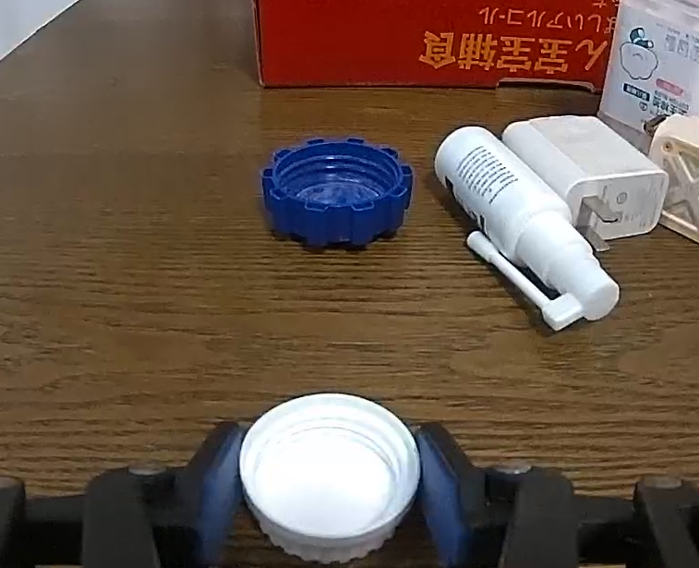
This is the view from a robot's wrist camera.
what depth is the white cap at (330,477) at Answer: Approximately 0.140 meters
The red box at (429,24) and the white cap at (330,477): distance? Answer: Approximately 0.273 meters
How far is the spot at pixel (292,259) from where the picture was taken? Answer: Approximately 0.240 meters
